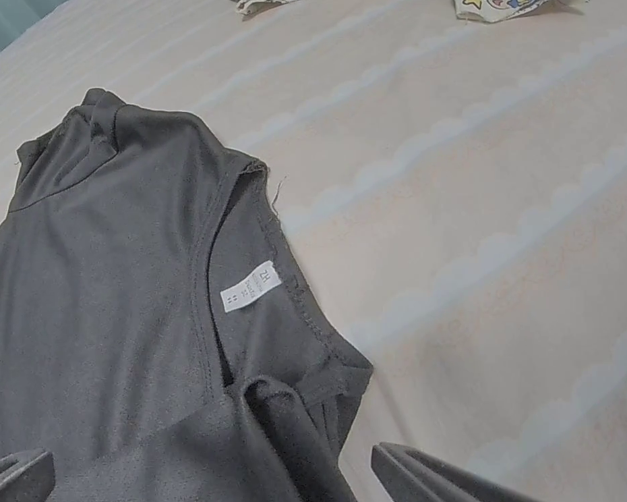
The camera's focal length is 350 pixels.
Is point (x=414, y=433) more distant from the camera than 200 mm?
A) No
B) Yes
A
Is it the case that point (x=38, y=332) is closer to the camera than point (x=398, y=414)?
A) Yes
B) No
B
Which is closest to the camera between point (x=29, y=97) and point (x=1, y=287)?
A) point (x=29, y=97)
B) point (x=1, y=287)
B
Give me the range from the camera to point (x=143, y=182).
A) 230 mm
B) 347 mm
A
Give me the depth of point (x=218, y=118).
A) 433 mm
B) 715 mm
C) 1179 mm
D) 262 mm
D
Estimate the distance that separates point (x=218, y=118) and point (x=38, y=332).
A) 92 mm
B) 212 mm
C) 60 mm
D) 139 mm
B
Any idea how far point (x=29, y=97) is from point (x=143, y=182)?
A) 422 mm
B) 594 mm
A
